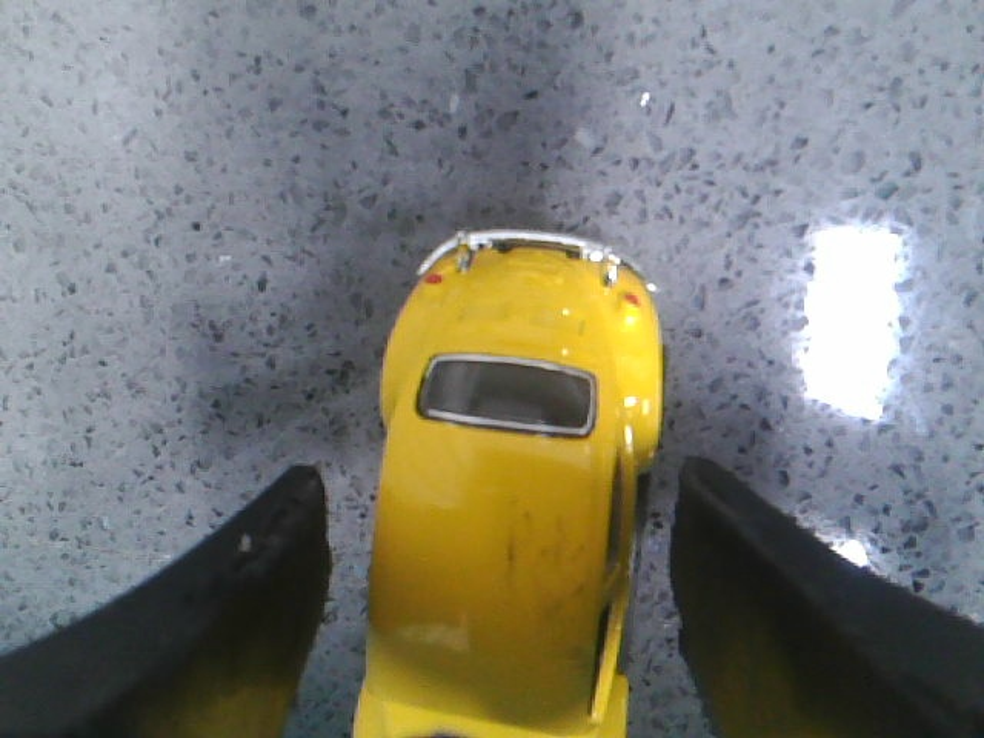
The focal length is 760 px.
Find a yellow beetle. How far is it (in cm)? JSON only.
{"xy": [520, 400], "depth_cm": 10.0}
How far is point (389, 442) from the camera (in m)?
0.104
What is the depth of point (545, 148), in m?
0.131
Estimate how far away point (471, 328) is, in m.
0.105
